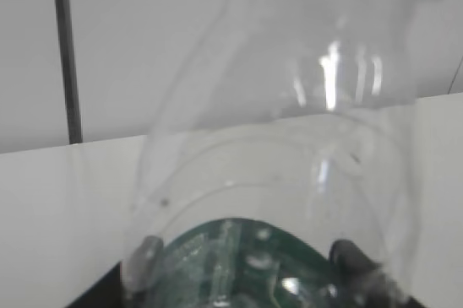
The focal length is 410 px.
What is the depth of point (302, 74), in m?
0.366
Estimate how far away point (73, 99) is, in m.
0.274
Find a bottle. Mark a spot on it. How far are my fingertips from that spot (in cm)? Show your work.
Where the fingertips would meet: at (249, 257), depth ≈ 12.0 cm
Bottle: at (276, 159), depth ≈ 30.1 cm
Ahead = object depth - fingertip depth = 30.1 - 12.0 = 18.1 cm
Right of the fingertips ≈ 2.3 cm
Down from the fingertips ≈ -2.3 cm
Straight-line distance = √(ahead² + right² + down²) = √(18.1² + 2.3² + (-2.3)²) = 18.4 cm
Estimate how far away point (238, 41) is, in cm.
31.4
